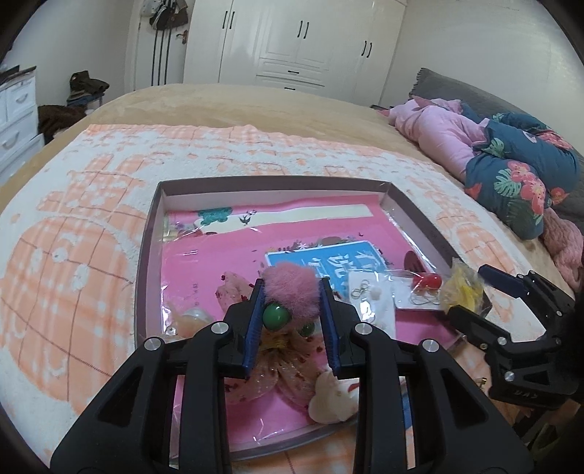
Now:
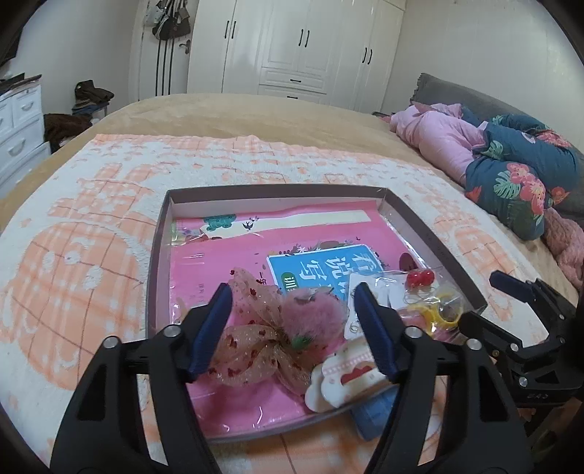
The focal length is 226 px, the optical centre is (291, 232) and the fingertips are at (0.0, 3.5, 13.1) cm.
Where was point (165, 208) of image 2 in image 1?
[156, 201]
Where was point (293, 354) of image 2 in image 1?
[295, 363]
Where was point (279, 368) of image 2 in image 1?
[281, 379]
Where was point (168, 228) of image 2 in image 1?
[159, 222]
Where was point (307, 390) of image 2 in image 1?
[311, 400]
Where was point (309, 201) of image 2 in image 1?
[309, 194]
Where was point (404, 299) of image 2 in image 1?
[410, 299]
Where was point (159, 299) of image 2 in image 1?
[149, 301]
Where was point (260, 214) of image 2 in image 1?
[257, 208]
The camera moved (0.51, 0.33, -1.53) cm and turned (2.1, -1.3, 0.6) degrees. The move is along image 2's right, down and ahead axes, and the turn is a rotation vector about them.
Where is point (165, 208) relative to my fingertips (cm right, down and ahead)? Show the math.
Same point in image 1: (156, 201)
Lens distortion: too large to triangulate
Depth by eye ≈ 19.4 cm
Right of the camera ≈ -12.3 cm
Down from the camera ≈ -2.3 cm
From the fingertips = (right, down, depth) - fingertips = (-12.3, -2.3, 19.4) - (0.0, 3.5, 13.1) = (-12.3, -5.8, 6.3) cm
Between the fingers? no
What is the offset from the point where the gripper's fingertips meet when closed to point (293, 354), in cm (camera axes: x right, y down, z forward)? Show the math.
Same point in image 1: (295, 363)
Lens distortion: too large to triangulate
Depth by eye ≈ 12.8 cm
Right of the camera ≈ 0.1 cm
Down from the camera ≈ 7.8 cm
From the fingertips = (right, down, depth) - fingertips = (0.1, 7.8, 12.8) - (0.0, 3.5, 13.1) = (0.1, 4.3, -0.3) cm
Between the fingers? no
